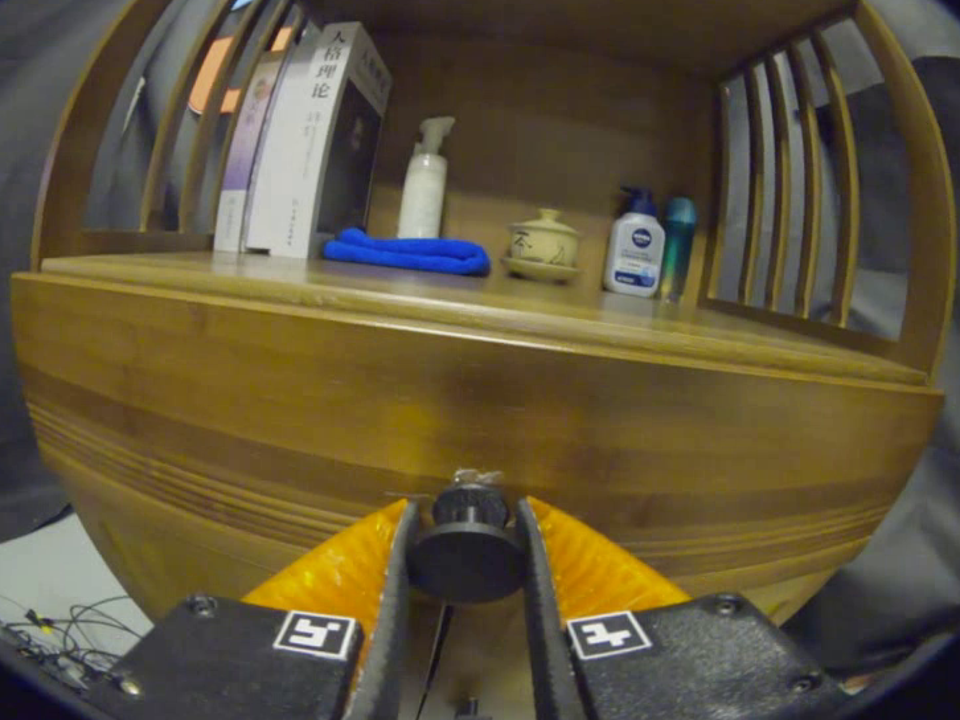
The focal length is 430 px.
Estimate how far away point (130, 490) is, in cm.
14.4
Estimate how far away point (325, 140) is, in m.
0.311
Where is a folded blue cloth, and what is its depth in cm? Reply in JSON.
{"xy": [409, 252], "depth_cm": 34.7}
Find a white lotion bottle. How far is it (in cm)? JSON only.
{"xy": [635, 246], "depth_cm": 44.5}
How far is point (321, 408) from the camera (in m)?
0.134
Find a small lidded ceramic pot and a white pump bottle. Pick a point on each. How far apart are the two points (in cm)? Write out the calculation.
Small lidded ceramic pot: at (542, 244), depth ≈ 40.6 cm
White pump bottle: at (425, 180), depth ≈ 42.5 cm
Gap in the image plane ≈ 14.8 cm
Depth gap = 42.5 − 40.6 = 1.9 cm
Distance = √(gap in the image plane² + depth gap²) = √(14.8² + 1.9²) = 14.9 cm
